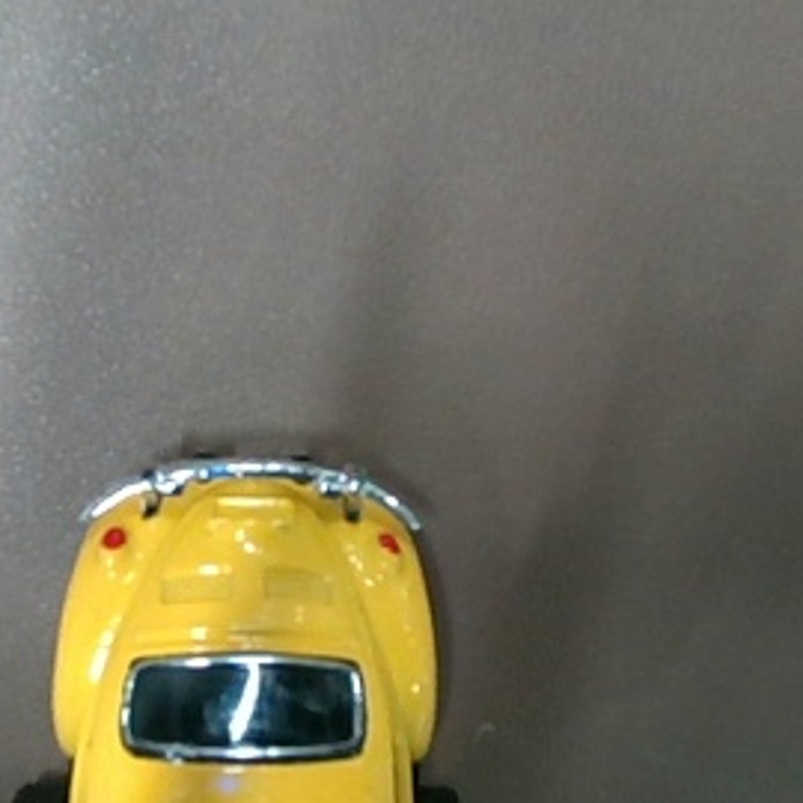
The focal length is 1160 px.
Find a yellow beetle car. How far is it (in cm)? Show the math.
Location: (245, 700)
Endpoints: (72, 786), (411, 786)
Apparent size = 411 - 72 = 339 px
True size ≈ 3.8 cm
Depth = focal length × true size / apparent size = 1160 × 3.8 / 339 = 13.0 cm
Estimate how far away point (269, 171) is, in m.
0.142
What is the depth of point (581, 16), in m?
0.140
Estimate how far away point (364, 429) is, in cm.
14.7
